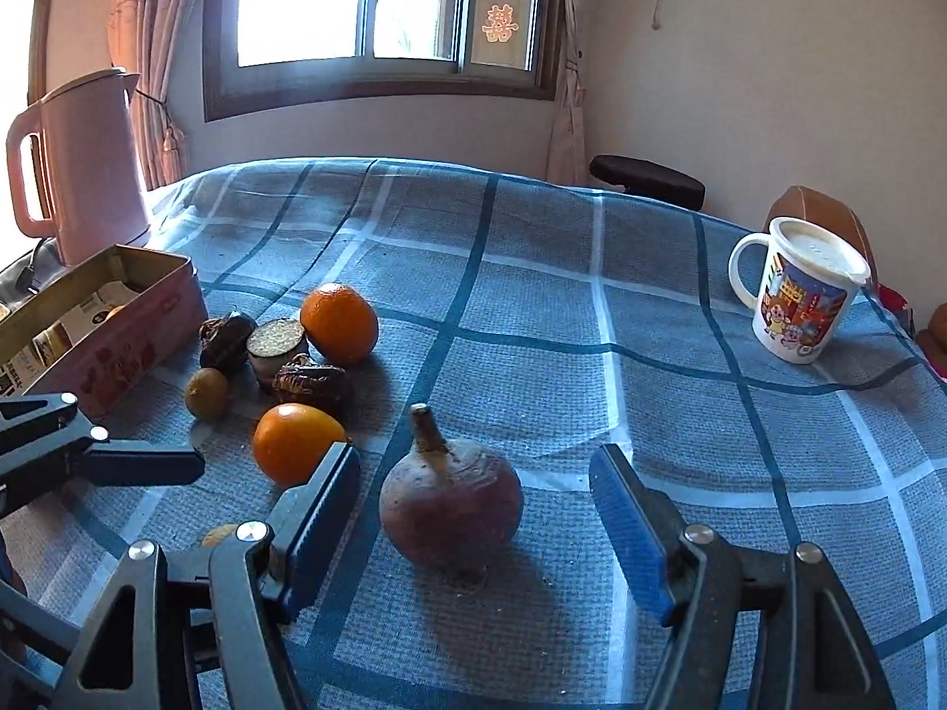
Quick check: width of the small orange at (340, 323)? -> 37 mm
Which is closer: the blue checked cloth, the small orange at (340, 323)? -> the small orange
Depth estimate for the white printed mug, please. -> 216 mm
